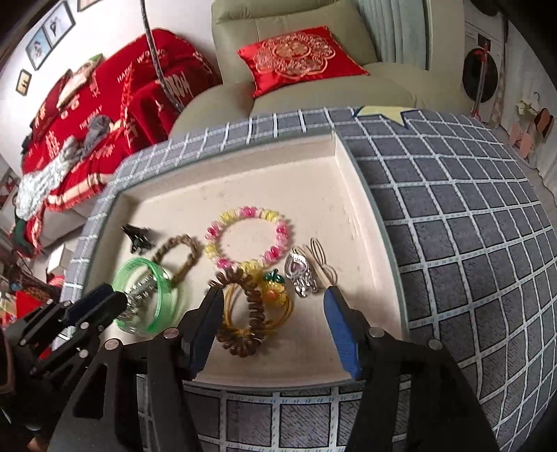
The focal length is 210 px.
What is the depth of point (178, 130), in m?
0.51
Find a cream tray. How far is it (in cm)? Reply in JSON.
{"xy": [348, 167], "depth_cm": 17.2}
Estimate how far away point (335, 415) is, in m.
0.10
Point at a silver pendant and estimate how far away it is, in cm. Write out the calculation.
Pixel: (300, 274)
Edges: (289, 255), (311, 293)
Span in the image = √((311 - 289)² + (293 - 255)²) = 44 px
True span ≈ 3.3 cm
Depth = focal length × true span / span in the image = 210 × 3.3 / 44 = 15.8 cm
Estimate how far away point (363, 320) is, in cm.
8.4
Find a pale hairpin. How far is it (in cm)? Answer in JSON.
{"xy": [321, 256], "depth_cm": 15.9}
